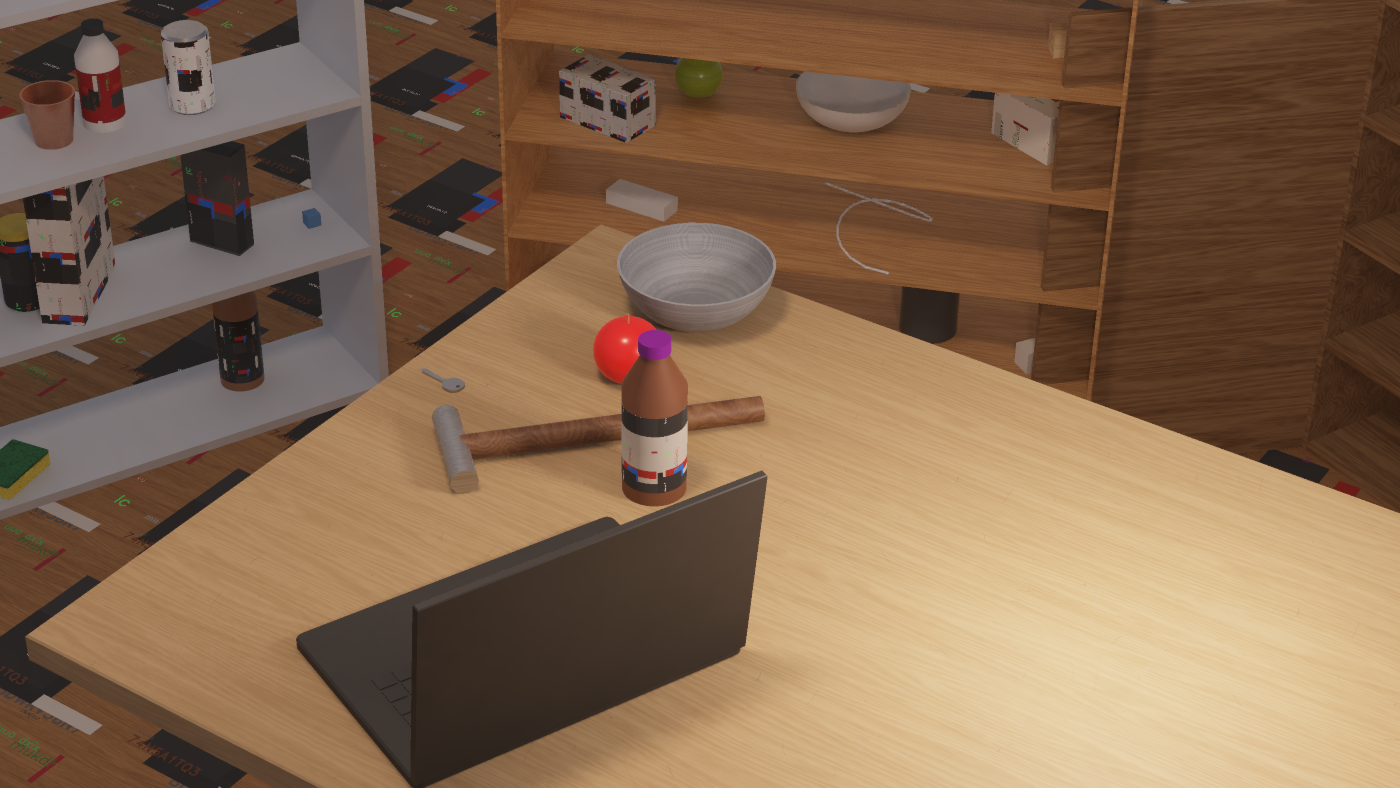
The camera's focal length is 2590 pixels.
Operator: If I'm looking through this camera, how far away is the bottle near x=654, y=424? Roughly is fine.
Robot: 2.3 m
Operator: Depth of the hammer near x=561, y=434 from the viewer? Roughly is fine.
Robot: 2.5 m
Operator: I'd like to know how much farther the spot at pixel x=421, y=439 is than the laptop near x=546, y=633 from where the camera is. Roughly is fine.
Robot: 0.4 m
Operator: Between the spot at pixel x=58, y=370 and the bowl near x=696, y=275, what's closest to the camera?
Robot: the bowl near x=696, y=275
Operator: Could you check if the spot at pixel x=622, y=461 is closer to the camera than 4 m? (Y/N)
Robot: Y
